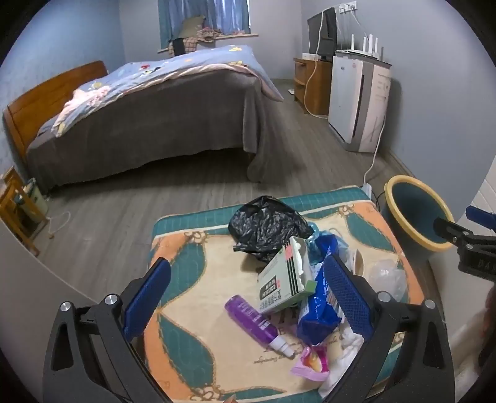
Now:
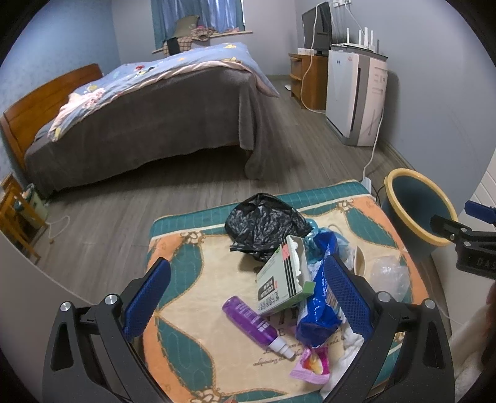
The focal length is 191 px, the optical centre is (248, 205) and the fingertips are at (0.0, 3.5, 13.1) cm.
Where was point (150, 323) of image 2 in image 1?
[151, 320]
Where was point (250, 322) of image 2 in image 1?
[251, 320]
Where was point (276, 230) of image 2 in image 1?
[279, 231]
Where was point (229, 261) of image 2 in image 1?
[232, 261]
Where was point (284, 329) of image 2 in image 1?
[284, 328]
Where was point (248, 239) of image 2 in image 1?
[251, 239]
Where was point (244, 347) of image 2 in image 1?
[244, 345]
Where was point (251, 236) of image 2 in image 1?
[254, 236]
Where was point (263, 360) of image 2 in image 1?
[264, 358]
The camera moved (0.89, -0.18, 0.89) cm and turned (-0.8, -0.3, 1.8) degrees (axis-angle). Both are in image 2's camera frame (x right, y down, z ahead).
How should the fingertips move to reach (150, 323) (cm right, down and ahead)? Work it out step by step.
In image 1: (151, 320)
Lens distortion: too large to triangulate
Estimated depth ~ 24.6 cm
Right of the camera ~ -16.6 cm
Down from the camera ~ 20.0 cm
Offset = (right, down, depth) - fingertips = (-16.6, 20.0, 24.6) - (0.0, 3.5, 13.1) = (-16.6, 16.5, 11.5) cm
Would closing now pinch that exact spot? no
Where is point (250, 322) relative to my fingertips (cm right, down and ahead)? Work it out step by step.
In image 1: (251, 320)
Lens distortion: too large to triangulate
Estimated depth ~ 22.8 cm
Right of the camera ~ 0.2 cm
Down from the camera ~ 16.2 cm
Offset = (right, down, depth) - fingertips = (0.2, 16.2, 22.8) - (0.0, 3.5, 13.1) = (0.2, 12.7, 9.7) cm
Would closing now pinch that exact spot? no
